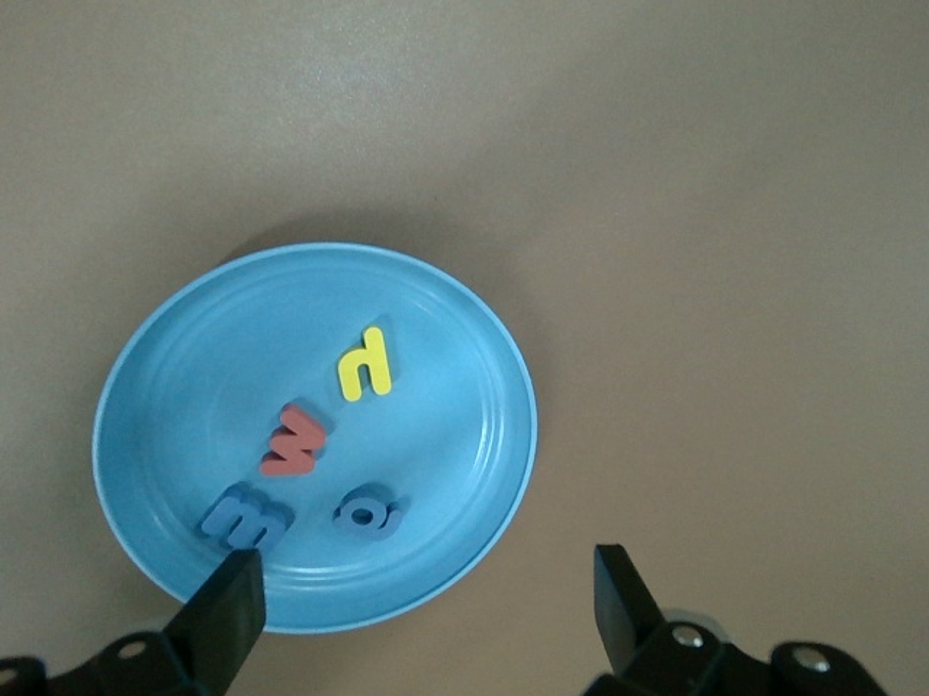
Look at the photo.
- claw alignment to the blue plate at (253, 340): Left: 8.5 cm, then up: 5.4 cm
